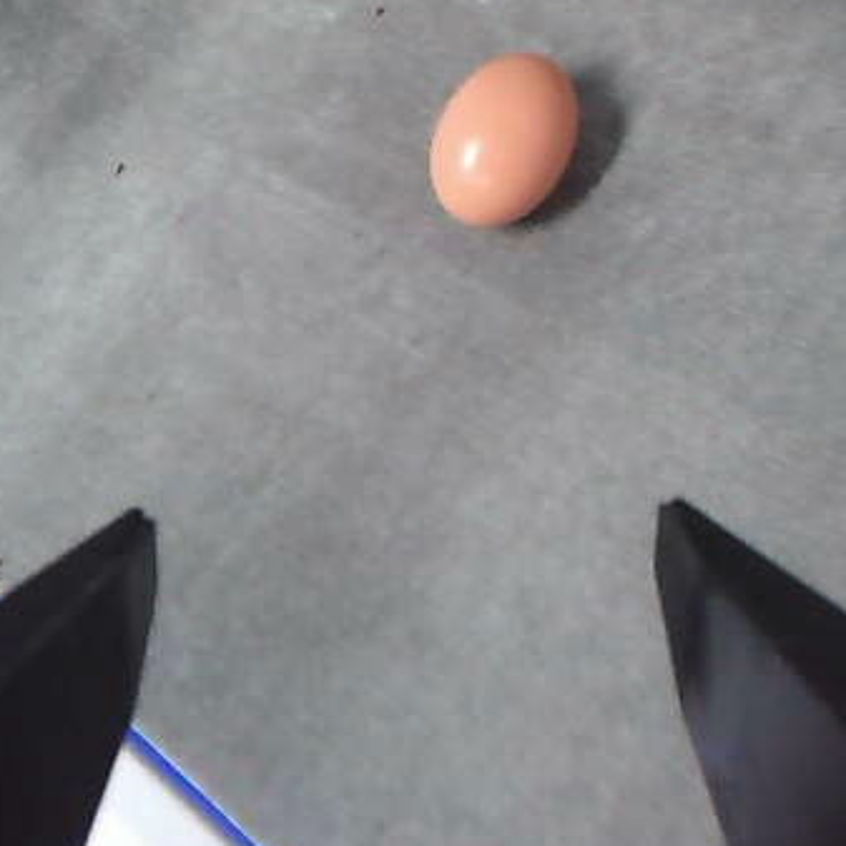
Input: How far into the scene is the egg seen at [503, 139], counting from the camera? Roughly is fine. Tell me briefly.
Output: The egg seen at [503, 139] appears at a camera distance of 342 millimeters.
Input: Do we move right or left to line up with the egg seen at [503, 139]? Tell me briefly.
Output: Horizontally, the egg seen at [503, 139] is offset from the gripper to the right.
